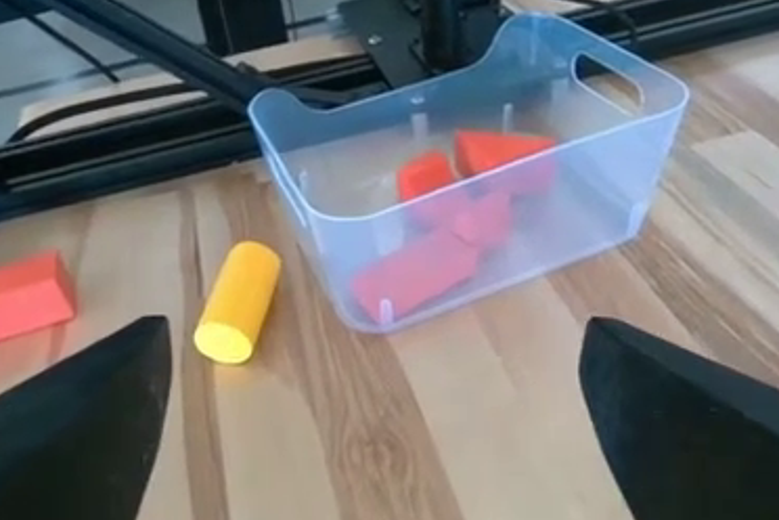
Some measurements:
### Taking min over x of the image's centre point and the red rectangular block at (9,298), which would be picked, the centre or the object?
The object.

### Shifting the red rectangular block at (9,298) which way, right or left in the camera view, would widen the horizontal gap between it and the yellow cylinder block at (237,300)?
Left.

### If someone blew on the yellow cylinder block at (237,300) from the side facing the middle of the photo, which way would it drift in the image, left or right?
Left.

